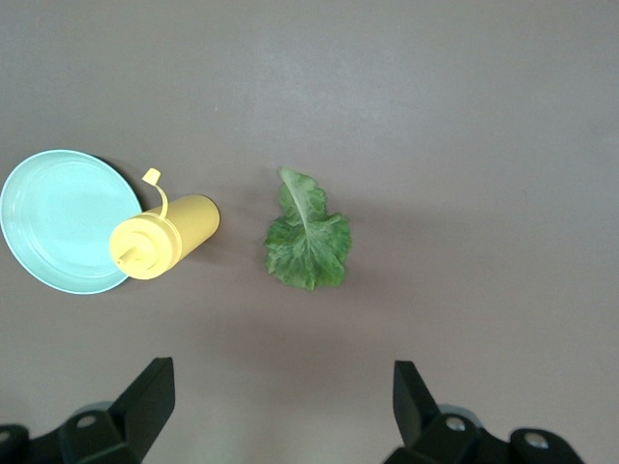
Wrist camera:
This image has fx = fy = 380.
**To end up at the ruffled green lettuce leaf, should the smooth yellow squeeze bottle be nudged left or right?
A) left
B) right**
B

**Would the fingertips undershoot the level of the smooth yellow squeeze bottle were the gripper moved 100 millimeters forward along its axis?
A) No
B) Yes**
B

